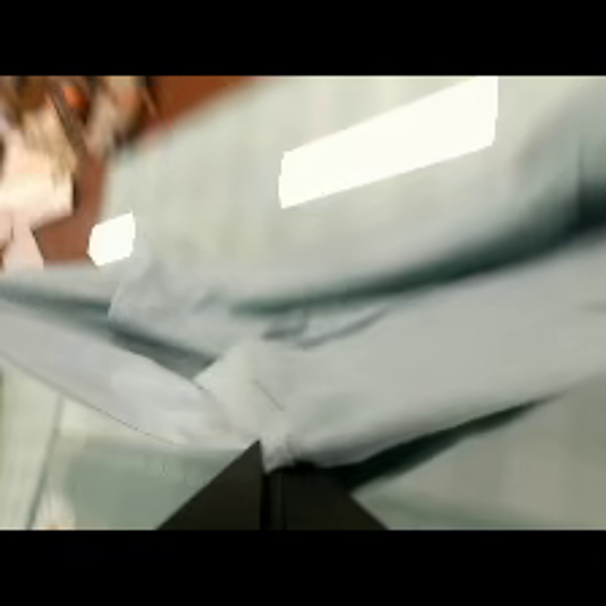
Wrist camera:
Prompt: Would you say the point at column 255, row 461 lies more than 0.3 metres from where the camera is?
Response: no

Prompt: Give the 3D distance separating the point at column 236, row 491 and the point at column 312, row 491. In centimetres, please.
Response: They're about 1.9 centimetres apart.

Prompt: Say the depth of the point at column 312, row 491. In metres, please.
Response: Estimated at 0.152 metres.

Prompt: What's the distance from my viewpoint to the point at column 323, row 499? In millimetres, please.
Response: Close to 147 millimetres.

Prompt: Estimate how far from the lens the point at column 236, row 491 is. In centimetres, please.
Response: Its depth is about 15.1 centimetres.

